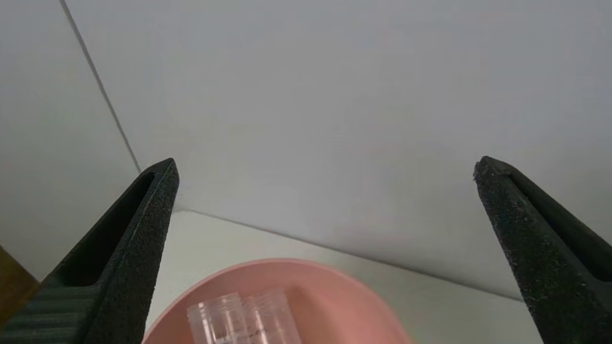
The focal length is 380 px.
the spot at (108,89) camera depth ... 0.28 m
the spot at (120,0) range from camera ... 0.22 m
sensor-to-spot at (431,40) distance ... 0.18 m
